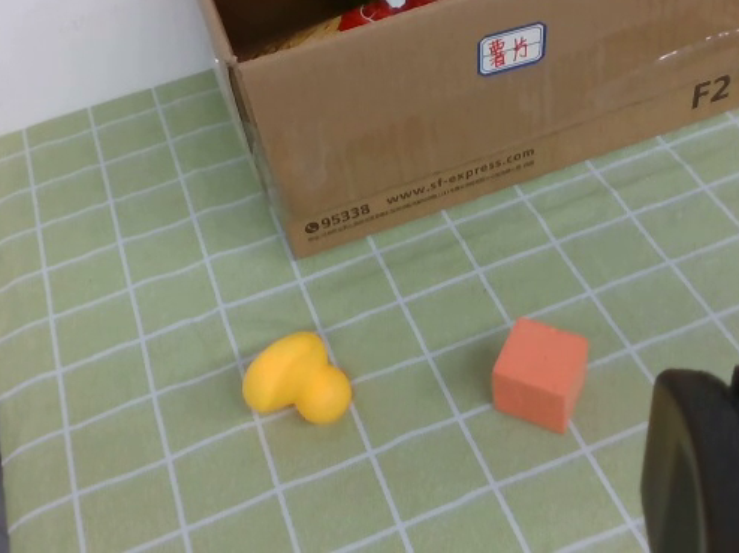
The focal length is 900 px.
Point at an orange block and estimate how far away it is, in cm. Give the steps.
Location: (540, 365)
Edge pixels: (523, 418), (555, 329)
Size in the image = √((555 − 523)² + (418 − 329)²) = 95 px
Real size ≈ 4.7 cm
Distance from the camera = focal length × real size / size in the image = 900 × 4.7 / 95 = 44.5 cm
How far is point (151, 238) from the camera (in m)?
0.583
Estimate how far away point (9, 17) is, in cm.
61.4
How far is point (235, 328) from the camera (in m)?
0.523
